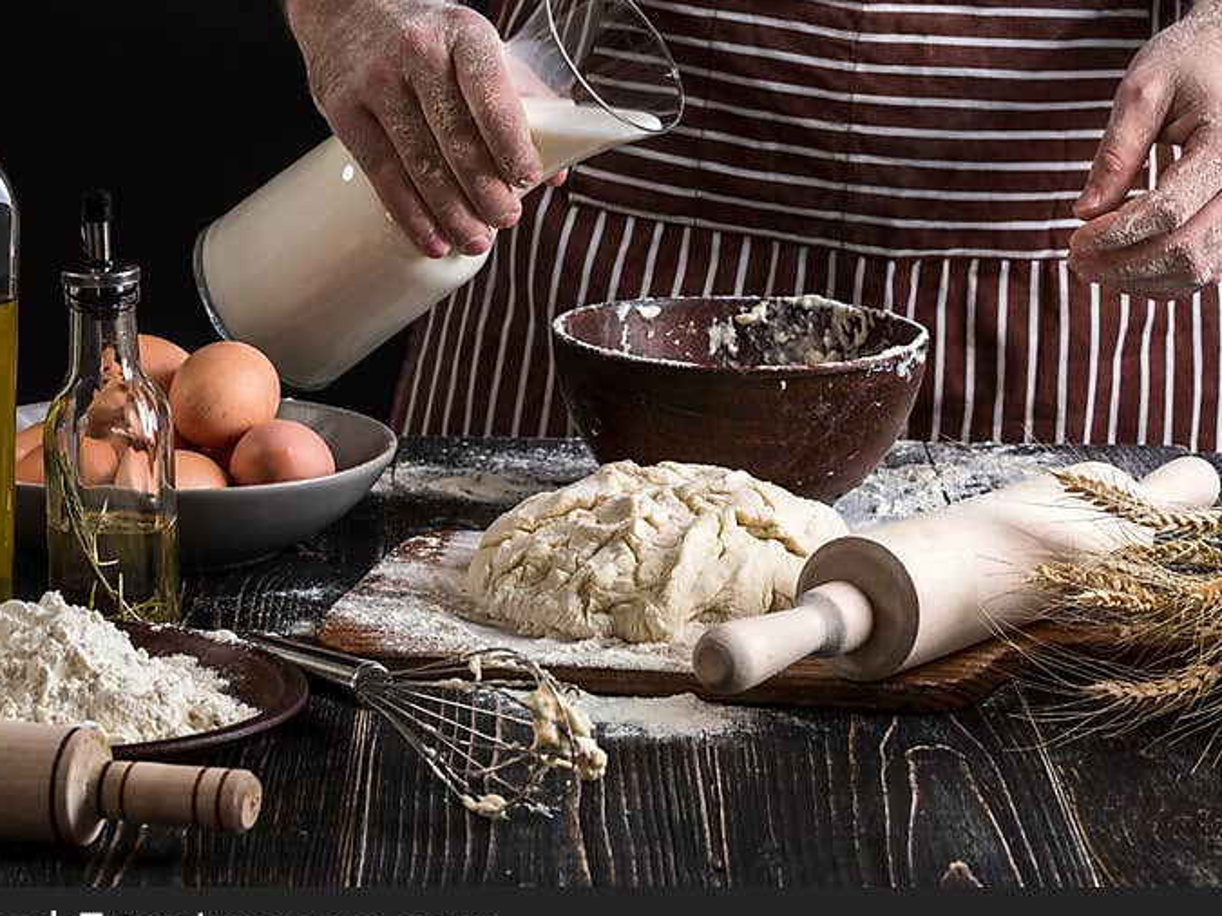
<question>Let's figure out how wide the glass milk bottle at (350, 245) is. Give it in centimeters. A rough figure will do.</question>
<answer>10 centimeters</answer>
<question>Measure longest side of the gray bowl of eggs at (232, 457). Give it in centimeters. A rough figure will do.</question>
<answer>18 centimeters</answer>
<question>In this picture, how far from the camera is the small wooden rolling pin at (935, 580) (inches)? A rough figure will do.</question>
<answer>57 inches</answer>
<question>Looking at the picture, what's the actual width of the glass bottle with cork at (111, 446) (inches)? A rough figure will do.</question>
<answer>2 inches</answer>
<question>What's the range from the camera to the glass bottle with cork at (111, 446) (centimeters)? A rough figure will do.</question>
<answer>152 centimeters</answer>
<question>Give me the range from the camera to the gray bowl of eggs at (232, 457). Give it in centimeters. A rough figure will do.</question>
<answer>165 centimeters</answer>
